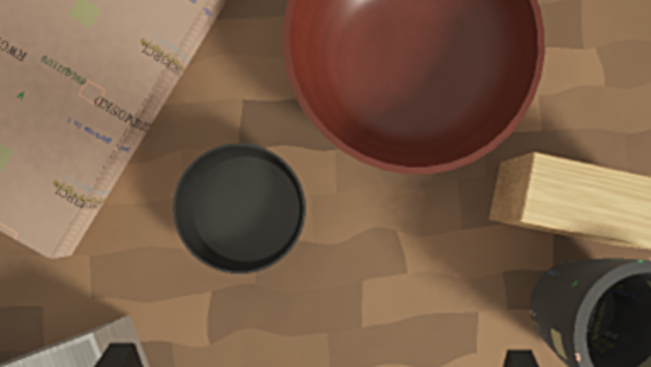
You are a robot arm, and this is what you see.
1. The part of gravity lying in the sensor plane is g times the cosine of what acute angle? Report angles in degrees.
86 deg
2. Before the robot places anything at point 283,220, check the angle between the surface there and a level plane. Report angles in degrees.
0 deg
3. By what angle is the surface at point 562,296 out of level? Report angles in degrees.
85 deg
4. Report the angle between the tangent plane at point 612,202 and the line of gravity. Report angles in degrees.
90 deg
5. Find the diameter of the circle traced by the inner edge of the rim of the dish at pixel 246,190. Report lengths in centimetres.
6 centimeters
